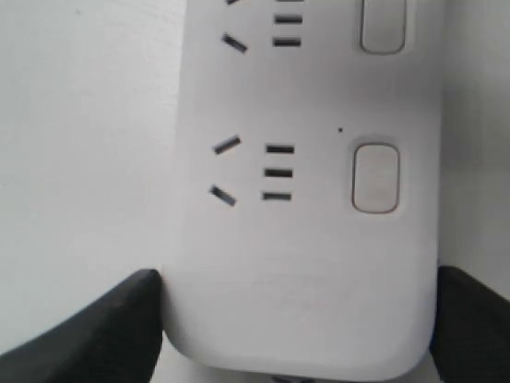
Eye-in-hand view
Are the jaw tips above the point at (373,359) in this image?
yes

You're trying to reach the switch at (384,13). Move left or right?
right

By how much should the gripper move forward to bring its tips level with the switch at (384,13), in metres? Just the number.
0.028

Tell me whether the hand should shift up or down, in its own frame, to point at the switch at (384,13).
up

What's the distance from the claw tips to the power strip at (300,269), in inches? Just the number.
0.7

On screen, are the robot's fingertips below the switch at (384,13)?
yes

